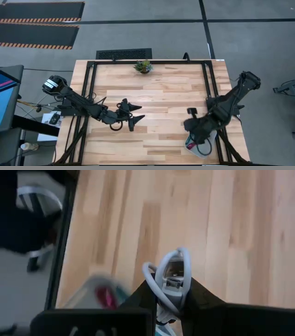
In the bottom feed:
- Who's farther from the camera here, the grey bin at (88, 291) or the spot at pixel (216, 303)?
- the grey bin at (88, 291)
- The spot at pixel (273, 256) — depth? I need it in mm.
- 288 millimetres
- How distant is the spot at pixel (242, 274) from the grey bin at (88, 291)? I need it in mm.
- 300 millimetres
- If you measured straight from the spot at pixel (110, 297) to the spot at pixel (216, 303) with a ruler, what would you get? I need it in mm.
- 252 millimetres
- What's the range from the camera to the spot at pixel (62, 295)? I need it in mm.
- 285 millimetres
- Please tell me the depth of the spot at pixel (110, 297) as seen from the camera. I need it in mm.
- 283 millimetres
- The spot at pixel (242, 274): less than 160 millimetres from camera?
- no
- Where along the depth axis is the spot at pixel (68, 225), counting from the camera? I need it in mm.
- 300 millimetres
